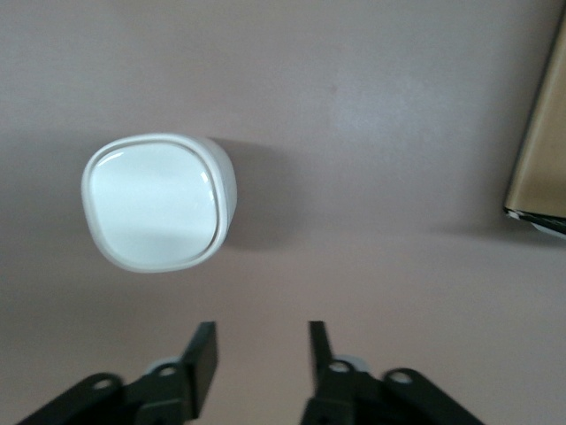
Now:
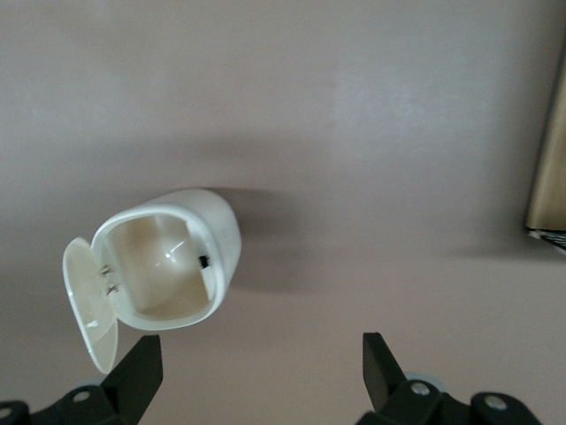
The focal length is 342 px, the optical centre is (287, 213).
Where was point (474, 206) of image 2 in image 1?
[460, 183]
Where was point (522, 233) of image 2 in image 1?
[501, 213]
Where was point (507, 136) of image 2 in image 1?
[496, 119]
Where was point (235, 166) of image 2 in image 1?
[235, 119]
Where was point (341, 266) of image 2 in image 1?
[330, 232]
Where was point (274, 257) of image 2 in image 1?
[264, 217]
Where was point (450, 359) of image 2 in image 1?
[424, 335]
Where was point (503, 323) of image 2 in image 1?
[476, 301]
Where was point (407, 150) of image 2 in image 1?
[404, 122]
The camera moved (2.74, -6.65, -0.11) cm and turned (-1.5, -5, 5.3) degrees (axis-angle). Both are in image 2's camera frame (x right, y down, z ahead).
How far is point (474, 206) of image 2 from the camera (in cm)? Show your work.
Same point in image 1: (460, 183)
Lens distortion: small
With the camera's turn undone = (460, 183) rotated by (1.5, 5, -5.3) degrees = (496, 154)
Parallax in y = 154 - 206 = -52 px
Pixels from centre = 154 - 213 = -59 px
Depth = (focal length * move down - pixels from centre * move ahead) / parallax = (342 * (-6.65) - (-59) * (-0.11)) / (-52) = (-2274.3 - 6.49) / (-52) = -2280.79 / (-52) = 43.9 cm
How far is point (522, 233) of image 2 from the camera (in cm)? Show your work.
Same point in image 1: (501, 213)
Lens distortion: small
With the camera's turn undone = (501, 213) rotated by (1.5, 5, -5.3) degrees = (544, 181)
Parallax in y = 181 - 233 = -52 px
Pixels from centre = 181 - 213 = -32 px
Depth = (focal length * move down - pixels from centre * move ahead) / parallax = (342 * (-6.65) - (-32) * (-0.11)) / (-52) = (-2274.3 - 3.52) / (-52) = -2277.82 / (-52) = 43.8 cm
